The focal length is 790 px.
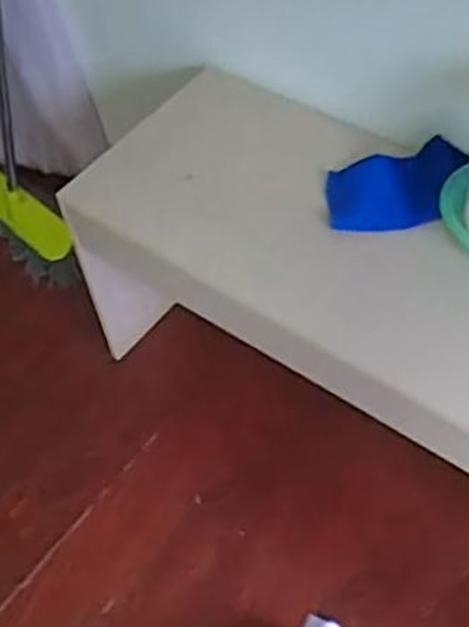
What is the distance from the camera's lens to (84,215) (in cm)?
139.6

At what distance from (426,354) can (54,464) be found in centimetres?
75.8

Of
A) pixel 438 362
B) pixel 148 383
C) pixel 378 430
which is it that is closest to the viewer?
pixel 438 362

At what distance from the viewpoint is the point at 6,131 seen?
84.54 inches

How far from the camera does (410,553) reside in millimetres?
1375

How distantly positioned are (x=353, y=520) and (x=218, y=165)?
66.8 cm

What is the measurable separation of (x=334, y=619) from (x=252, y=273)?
2.070 ft

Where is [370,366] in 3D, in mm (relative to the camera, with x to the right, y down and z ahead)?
(236, 91, 1379)

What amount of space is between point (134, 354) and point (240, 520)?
428mm

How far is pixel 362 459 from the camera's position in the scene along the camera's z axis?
4.791 feet

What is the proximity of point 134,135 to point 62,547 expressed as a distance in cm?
74.7

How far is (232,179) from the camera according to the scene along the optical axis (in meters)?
1.386

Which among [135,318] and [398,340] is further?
[135,318]

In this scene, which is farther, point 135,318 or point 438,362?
point 135,318

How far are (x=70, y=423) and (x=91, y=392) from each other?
0.255 feet

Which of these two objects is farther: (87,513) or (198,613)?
(87,513)

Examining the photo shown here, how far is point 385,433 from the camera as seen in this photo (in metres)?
1.447

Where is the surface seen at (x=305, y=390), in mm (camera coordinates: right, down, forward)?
(132, 141, 1469)

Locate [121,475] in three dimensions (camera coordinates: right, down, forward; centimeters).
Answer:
(-21.4, 30.7, 150.8)

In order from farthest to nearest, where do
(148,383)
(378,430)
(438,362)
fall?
1. (148,383)
2. (378,430)
3. (438,362)

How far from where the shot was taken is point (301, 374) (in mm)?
1457

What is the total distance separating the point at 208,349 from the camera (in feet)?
4.937

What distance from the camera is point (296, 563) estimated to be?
54.43 inches
